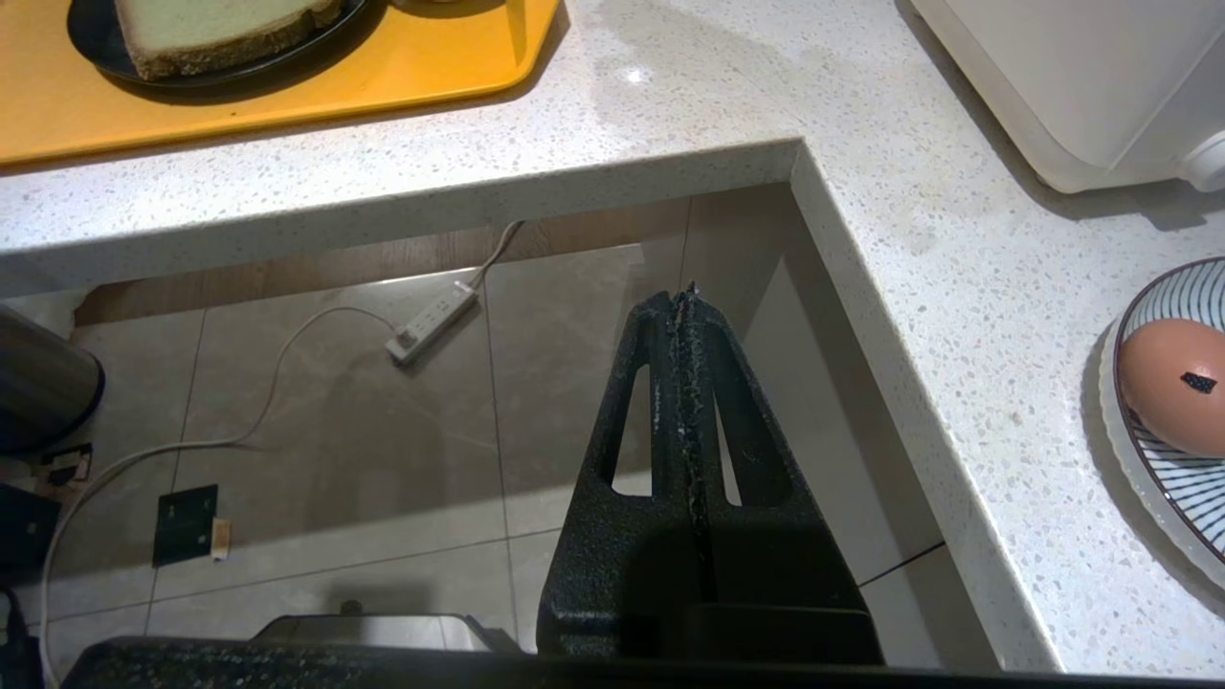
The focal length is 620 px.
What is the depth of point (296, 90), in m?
0.393
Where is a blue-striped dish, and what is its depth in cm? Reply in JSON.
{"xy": [1175, 479], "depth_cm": 24.8}
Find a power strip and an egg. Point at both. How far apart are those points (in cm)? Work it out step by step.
Power strip: pixel (406, 345), depth ≈ 123.4 cm
Egg: pixel (1171, 355), depth ≈ 24.0 cm
Difference across the image ≈ 62.7 cm
Depth difference = 123.4 - 24.0 = 99.4 cm
Total distance = √(difference across the image² + depth difference²) = √(62.7² + 99.4²) = 117.5 cm
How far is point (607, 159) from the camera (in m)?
0.360
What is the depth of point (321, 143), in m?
0.371
